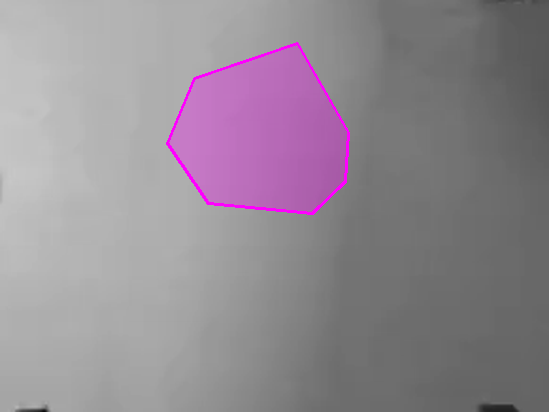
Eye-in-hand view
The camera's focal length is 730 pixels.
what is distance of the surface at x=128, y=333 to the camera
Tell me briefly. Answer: 23.6 inches, roughly.
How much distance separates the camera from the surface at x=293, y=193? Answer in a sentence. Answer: That's 21.2 inches.
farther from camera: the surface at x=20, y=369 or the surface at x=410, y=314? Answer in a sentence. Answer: That would be the surface at x=20, y=369.
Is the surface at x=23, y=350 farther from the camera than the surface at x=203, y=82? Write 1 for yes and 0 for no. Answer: 1
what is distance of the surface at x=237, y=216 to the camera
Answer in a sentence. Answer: The surface at x=237, y=216 sits about 21.8 inches away.
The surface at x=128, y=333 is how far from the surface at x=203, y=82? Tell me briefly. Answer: Roughly 8.4 inches.
